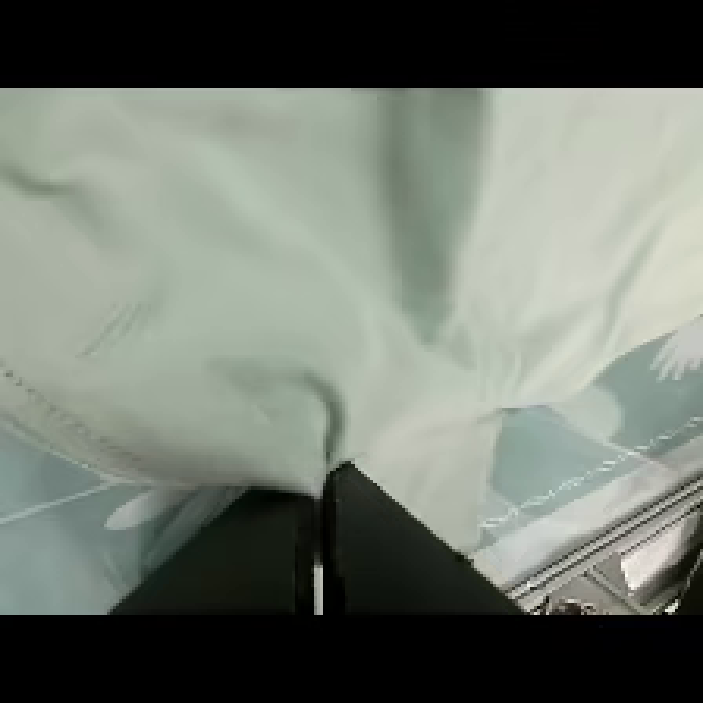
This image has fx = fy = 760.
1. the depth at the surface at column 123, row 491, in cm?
That's 24.1cm.
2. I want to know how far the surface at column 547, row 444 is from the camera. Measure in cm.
Maybe 40.0cm.
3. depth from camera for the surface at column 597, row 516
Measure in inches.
The depth is 19.5in.
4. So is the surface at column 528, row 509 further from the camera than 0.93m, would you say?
No.
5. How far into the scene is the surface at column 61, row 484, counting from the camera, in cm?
Maybe 22.5cm.
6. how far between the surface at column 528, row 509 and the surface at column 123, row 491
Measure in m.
About 0.261m apart.
